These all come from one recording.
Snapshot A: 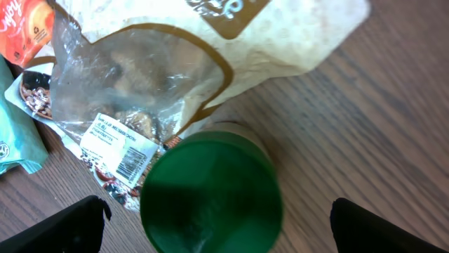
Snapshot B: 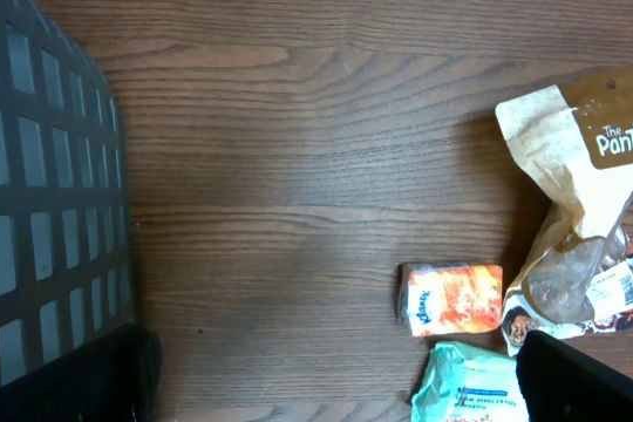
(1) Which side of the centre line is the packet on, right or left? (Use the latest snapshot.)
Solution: right
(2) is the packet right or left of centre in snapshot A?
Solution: left
